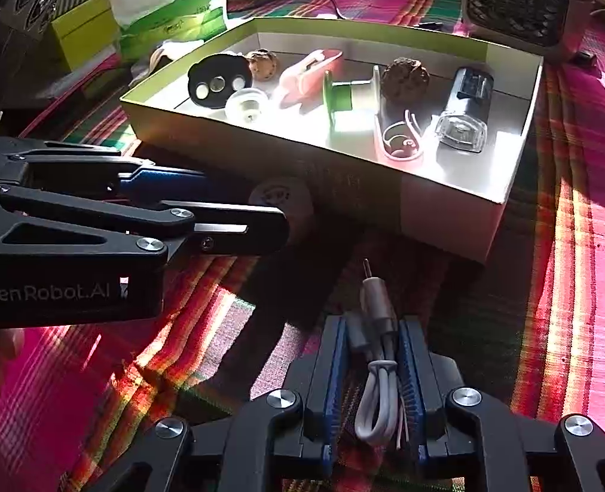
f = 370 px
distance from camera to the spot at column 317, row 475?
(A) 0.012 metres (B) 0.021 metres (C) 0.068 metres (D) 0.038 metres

(C) 0.068 metres

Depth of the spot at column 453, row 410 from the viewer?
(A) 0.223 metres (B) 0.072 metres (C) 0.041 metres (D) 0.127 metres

(B) 0.072 metres

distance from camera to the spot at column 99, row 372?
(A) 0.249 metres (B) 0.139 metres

(B) 0.139 metres

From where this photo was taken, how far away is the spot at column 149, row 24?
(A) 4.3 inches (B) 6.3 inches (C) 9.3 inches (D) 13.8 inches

(D) 13.8 inches

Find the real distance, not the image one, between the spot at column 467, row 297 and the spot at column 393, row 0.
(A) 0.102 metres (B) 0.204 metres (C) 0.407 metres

(C) 0.407 metres

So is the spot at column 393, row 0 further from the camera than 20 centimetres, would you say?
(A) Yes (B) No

(A) Yes

